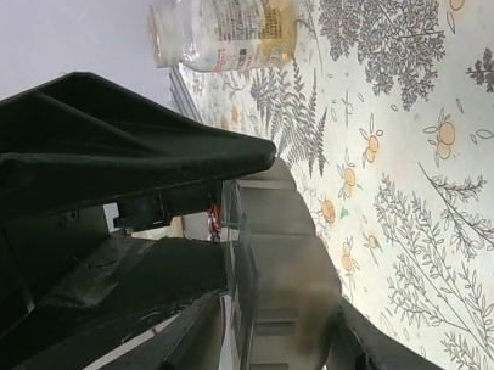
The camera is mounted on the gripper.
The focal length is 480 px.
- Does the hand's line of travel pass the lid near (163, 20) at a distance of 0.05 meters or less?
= no
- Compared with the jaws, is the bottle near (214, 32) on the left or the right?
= left
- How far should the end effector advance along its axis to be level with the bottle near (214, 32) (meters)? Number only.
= 0.224
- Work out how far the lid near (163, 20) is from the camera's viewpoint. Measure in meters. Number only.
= 0.301
